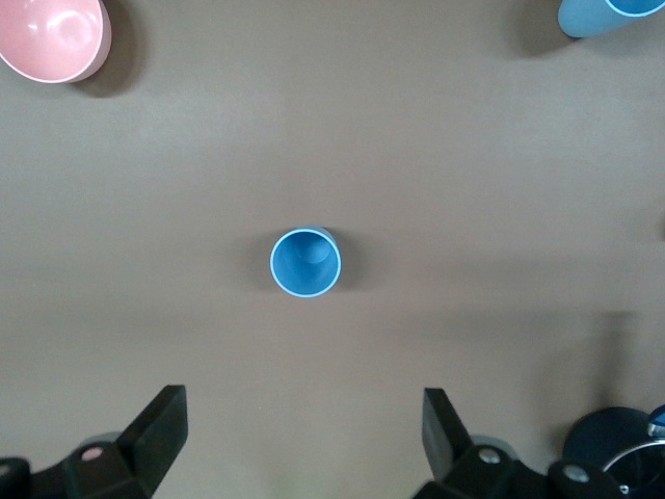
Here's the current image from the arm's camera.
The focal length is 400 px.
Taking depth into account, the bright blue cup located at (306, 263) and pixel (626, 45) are 48.5 centimetres apart.
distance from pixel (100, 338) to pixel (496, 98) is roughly 64.4 centimetres
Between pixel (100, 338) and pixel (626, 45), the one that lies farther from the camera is pixel (100, 338).
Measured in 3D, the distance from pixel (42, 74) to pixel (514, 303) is 67.8 centimetres.
